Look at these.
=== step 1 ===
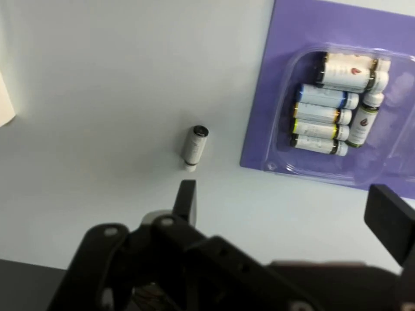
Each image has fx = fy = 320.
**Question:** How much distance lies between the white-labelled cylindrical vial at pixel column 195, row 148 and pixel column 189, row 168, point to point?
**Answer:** 5.5 centimeters.

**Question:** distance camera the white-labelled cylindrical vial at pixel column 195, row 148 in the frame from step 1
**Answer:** 48.3 centimeters.

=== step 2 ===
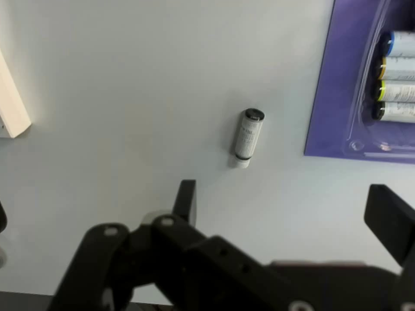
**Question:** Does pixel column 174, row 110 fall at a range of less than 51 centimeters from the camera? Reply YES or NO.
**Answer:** YES.

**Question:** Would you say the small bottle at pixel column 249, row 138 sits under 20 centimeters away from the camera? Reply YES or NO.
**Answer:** NO.

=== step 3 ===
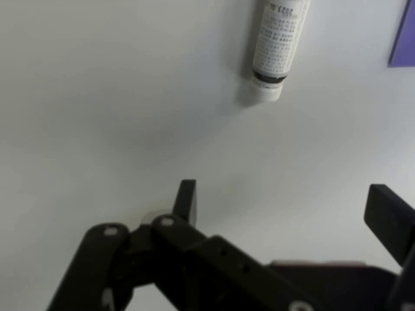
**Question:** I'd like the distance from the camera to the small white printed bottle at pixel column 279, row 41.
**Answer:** 17.8 centimeters.

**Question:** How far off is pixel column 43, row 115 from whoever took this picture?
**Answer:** 25.3 centimeters.

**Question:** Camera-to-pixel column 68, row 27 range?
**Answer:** 20.6 centimeters.

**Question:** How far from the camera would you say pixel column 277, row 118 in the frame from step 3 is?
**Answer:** 23.8 centimeters.

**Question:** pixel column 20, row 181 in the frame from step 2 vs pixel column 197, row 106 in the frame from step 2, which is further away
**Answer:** Pixel column 20, row 181 in the frame from step 2.

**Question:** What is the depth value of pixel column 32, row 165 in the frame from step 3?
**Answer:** 29.0 centimeters.

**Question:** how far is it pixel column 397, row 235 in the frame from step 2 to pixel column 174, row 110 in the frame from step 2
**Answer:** 31.0 centimeters.

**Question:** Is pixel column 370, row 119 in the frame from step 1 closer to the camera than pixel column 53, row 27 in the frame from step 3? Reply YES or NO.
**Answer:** NO.

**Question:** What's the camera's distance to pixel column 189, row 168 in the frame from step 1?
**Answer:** 52.6 centimeters.

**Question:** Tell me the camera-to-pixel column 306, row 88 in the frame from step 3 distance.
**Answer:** 22.0 centimeters.

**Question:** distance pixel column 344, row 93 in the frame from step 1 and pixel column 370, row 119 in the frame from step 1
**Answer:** 5.0 centimeters.

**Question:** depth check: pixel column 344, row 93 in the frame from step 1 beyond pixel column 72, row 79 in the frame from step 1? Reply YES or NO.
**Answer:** NO.

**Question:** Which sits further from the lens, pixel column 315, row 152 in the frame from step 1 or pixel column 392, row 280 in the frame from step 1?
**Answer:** Pixel column 315, row 152 in the frame from step 1.

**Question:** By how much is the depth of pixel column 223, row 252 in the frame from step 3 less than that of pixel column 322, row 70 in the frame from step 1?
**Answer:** 28.1 centimeters.

